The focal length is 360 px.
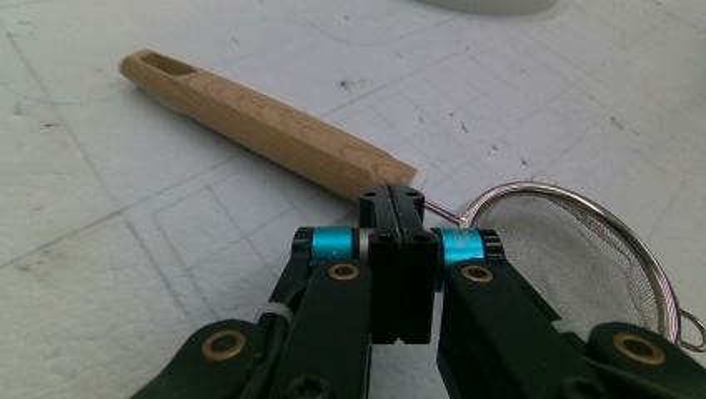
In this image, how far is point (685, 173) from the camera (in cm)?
17.7

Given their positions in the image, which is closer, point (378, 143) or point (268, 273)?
point (268, 273)

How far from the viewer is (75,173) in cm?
11.9

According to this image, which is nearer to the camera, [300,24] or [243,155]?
[243,155]

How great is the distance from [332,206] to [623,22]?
0.944 feet

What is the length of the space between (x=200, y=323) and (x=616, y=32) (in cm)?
32.0

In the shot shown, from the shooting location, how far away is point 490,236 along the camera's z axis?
0.261 ft

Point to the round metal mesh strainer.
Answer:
[575,256]

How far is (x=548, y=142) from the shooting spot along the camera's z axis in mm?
172

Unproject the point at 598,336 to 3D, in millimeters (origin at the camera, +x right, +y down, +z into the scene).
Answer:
(36, 20, 53)

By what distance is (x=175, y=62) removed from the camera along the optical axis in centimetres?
13.7

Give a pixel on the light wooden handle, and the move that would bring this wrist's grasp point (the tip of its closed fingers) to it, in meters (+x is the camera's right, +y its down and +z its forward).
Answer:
(267,125), offset (-0.040, -0.032, 0.011)

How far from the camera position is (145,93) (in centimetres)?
14.4

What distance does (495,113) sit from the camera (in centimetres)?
17.7

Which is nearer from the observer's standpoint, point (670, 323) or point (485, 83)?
point (670, 323)

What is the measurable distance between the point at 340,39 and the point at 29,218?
0.15 metres

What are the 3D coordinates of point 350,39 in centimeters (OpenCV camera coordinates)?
(0.0, -8.5, 19.2)

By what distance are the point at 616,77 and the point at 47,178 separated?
29.1 cm

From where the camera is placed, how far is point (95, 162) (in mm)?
122
